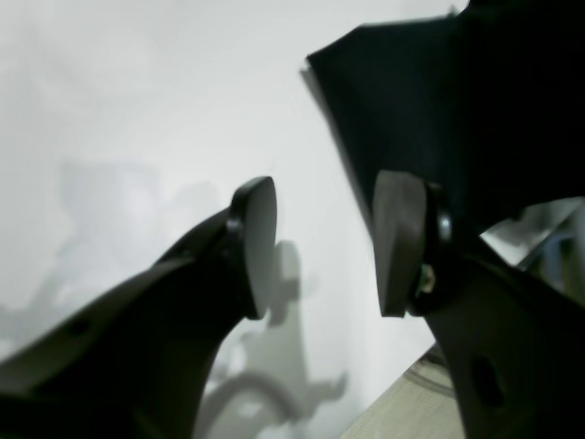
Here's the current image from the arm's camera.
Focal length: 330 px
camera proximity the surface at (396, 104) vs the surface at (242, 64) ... The surface at (242, 64).
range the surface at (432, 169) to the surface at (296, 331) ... 176 mm.
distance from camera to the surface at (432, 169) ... 277 mm.
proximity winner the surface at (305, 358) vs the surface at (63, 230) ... The surface at (63, 230).
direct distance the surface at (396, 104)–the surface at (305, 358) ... 210 mm.
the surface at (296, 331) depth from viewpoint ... 227 mm.
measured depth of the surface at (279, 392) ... 220 mm.
